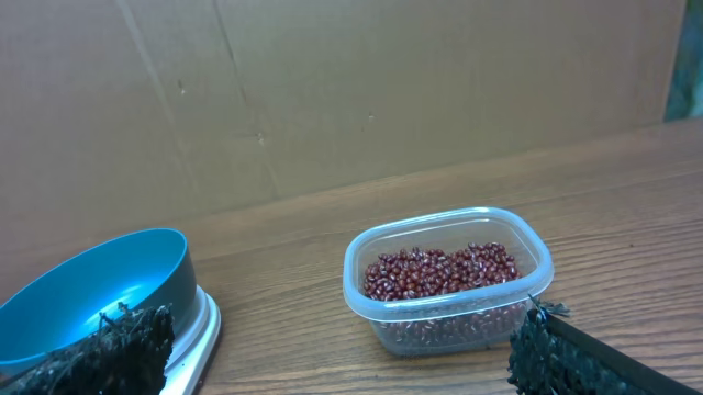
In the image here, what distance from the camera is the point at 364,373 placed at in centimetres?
29.2

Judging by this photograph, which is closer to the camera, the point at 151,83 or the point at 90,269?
the point at 90,269

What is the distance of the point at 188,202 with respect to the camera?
0.67 metres

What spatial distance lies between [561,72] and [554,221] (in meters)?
0.28

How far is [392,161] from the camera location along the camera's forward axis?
0.63 m

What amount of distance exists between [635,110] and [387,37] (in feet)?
1.41

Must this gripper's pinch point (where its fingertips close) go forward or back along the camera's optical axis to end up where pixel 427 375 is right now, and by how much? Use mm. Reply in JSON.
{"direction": "forward", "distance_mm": 183}

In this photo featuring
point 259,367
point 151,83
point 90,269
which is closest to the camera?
point 259,367

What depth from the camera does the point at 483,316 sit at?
260mm

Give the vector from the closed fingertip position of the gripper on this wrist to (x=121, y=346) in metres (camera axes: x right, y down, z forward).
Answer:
(-0.047, -0.004, -0.021)

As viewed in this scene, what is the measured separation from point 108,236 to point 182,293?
48.0cm

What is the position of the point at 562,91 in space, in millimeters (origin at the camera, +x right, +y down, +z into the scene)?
(347, -169, 572)

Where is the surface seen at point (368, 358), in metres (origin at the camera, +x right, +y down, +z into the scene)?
(0.017, 0.139, 0.305)

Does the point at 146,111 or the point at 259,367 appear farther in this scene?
the point at 146,111

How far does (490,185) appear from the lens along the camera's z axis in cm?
52.2

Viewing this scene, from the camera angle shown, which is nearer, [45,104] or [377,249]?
[377,249]

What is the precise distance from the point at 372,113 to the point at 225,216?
1.040 feet

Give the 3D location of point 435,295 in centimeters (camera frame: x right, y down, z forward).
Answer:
(6.3, 7.2, 25.7)

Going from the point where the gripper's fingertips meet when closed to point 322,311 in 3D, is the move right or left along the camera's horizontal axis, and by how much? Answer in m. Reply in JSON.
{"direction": "left", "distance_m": 0.027}

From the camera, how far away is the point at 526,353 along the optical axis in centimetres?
9.2

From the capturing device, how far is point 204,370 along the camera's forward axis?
1.091 ft

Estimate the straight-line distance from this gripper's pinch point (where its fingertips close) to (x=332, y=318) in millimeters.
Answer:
276

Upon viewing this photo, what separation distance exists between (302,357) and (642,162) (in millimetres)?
513

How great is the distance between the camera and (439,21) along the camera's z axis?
53.2 cm

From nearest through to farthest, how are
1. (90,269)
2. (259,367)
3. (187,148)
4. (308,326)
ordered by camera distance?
(259,367) → (308,326) → (90,269) → (187,148)

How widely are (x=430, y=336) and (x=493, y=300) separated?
2.31 inches

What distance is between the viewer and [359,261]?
0.33 metres
